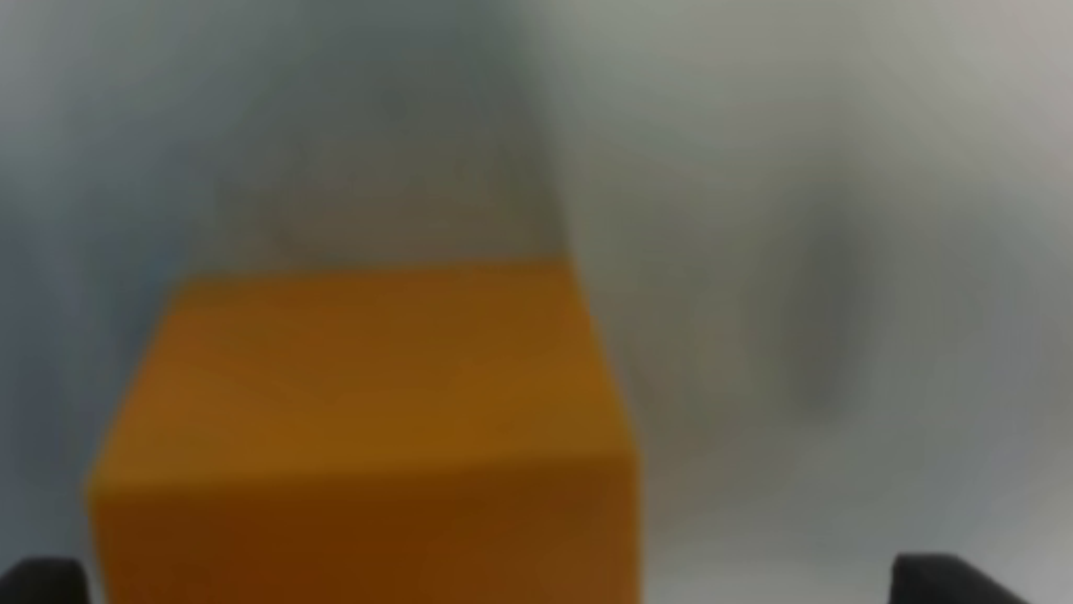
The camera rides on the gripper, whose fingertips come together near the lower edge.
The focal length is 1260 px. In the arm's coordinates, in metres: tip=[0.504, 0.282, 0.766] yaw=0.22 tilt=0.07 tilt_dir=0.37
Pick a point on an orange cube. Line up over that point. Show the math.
Orange cube: pixel (375, 513)
Going straight down, the gripper lands at: (502, 598)
Gap right in the picture: about -0.012 m
Gap up in the picture: about 0.020 m
Picture right, in the arm's axes = (cos(yaw), sin(yaw)) = (cos(0.22), sin(0.22)) = (0.976, 0.218)
Picture up, in the arm's axes = (-sin(yaw), cos(yaw)) = (-0.218, 0.976)
Move = gap right * picture right + gap up * picture up = -0.012 * (0.976, 0.218) + 0.020 * (-0.218, 0.976) = (-0.016, 0.017) m
Target = tip + move = (0.504, 0.282) + (-0.016, 0.017) = (0.488, 0.299) m
Distance to move = sqrt((-0.016)^2 + 0.017^2) = 0.023 m
Already lined up (within 0.02 m)? 0.023 >= 0.02, so no
